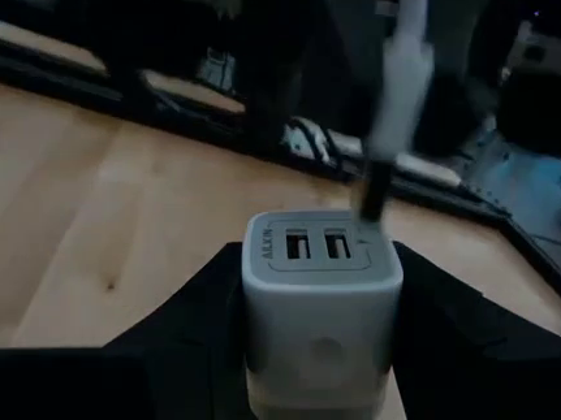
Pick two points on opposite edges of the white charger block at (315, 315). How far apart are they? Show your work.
Real size ≈ 2.9 cm
Endpoints: (247, 315), (395, 315)
Size in the image = 395 - 247 = 148 px
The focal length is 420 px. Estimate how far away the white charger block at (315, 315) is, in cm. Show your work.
Distance = focal length * real size / size in the image = 420 * 2.9 / 148 = 8.2 cm
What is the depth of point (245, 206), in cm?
39.5
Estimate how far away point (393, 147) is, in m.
0.075
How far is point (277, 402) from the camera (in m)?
0.089
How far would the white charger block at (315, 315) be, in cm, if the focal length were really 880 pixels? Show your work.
Distance = focal length * real size / size in the image = 880 * 2.9 / 148 = 17.2 cm
